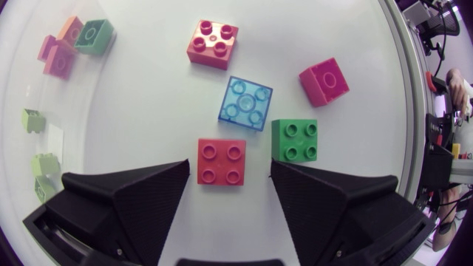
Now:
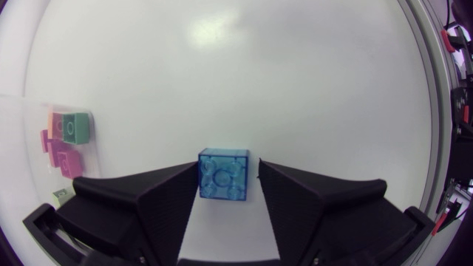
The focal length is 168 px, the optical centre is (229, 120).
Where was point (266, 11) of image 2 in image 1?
[299, 9]
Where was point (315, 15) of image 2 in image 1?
[331, 25]
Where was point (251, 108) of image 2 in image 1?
[276, 63]
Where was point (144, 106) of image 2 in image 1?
[181, 36]
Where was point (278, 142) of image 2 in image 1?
[291, 96]
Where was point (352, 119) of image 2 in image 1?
[346, 101]
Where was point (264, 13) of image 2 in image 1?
[297, 10]
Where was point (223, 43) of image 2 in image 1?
[264, 15]
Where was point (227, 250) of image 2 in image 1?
[214, 206]
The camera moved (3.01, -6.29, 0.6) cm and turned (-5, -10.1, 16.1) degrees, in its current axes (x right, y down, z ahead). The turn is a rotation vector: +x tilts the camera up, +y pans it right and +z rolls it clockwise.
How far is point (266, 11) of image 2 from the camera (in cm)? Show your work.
Match in image 1: (299, 9)
Lens distortion: too large to triangulate
Depth by eye ≈ 11.0 cm
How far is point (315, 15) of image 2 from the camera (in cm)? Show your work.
Match in image 1: (331, 25)
Lens distortion: too large to triangulate
Depth by eye ≈ 10.5 cm
